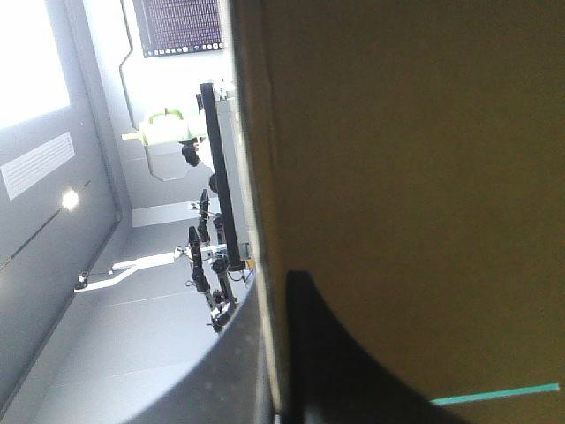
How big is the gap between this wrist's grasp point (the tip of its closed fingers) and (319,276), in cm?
2.8

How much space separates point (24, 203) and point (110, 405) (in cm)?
177.8

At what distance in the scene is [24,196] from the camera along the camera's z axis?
145.38 inches

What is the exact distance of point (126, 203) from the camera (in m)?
5.582

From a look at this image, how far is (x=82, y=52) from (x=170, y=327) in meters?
3.163

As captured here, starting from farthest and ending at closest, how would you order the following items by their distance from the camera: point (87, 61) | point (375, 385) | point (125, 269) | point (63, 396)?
point (87, 61) → point (63, 396) → point (125, 269) → point (375, 385)

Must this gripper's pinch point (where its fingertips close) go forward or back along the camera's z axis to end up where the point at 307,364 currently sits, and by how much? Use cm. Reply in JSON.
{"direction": "back", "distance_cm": 4.6}

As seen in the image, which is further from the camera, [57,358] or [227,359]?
[57,358]

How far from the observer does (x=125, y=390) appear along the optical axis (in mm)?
3401

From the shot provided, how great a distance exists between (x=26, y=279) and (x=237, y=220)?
247.9 centimetres

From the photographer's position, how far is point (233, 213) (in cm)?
204.2

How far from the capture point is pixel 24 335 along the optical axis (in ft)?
11.463

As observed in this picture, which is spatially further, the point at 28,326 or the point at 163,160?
the point at 163,160

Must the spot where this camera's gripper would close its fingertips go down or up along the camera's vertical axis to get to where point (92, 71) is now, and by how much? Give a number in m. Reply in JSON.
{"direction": "up", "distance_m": 1.381}

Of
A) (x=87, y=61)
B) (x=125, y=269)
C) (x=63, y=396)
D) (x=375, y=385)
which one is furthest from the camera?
(x=87, y=61)

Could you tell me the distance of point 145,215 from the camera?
566.9cm

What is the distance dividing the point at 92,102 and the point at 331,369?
5.519m

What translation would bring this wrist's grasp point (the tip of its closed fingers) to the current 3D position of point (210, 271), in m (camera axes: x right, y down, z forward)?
(-0.386, 0.426, 2.331)

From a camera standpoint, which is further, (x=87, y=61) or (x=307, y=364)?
(x=87, y=61)

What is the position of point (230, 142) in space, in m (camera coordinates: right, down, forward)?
(-0.221, -0.218, 1.992)

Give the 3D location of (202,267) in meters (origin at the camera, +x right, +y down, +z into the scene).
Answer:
(-0.419, 0.422, 2.391)

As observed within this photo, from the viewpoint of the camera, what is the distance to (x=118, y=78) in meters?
5.164

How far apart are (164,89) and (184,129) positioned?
3499 mm

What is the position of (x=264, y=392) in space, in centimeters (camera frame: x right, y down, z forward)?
(-0.2, 3.0, 6.6)

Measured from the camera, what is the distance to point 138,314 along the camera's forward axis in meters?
4.235

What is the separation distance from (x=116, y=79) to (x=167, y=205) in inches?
66.50

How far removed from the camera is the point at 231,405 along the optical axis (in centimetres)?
6.2
